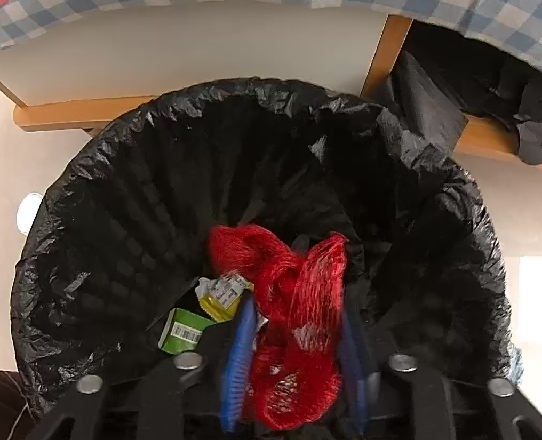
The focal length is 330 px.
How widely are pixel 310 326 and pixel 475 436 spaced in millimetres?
64

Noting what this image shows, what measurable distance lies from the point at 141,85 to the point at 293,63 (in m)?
0.14

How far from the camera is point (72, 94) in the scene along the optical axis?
0.27 metres

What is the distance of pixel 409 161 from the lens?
14.7 cm

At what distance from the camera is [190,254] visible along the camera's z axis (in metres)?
0.32

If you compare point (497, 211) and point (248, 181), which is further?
point (497, 211)

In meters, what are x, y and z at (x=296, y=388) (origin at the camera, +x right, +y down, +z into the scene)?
(0.008, 0.059, 0.104)

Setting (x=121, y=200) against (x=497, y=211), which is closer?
(x=121, y=200)

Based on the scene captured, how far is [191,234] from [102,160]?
0.456 ft

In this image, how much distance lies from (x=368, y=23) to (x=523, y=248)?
41.5 cm

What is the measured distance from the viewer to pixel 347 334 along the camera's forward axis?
0.09 metres

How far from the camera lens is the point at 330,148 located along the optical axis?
0.549 feet

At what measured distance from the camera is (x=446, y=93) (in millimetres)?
230

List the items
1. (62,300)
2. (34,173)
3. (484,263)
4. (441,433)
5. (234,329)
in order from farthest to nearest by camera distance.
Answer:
1. (34,173)
2. (62,300)
3. (484,263)
4. (234,329)
5. (441,433)

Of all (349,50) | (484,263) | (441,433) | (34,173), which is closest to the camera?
(441,433)

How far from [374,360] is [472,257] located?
0.330 ft

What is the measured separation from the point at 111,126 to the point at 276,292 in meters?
0.13

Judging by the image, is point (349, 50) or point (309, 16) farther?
point (349, 50)

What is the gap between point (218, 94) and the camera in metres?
0.16

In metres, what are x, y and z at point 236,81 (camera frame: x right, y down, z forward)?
(-0.019, -0.073, 0.162)

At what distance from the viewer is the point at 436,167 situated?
0.14 meters

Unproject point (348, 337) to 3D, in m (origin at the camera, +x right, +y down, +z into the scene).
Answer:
(0.022, 0.034, 0.090)

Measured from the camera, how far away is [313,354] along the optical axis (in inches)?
4.09
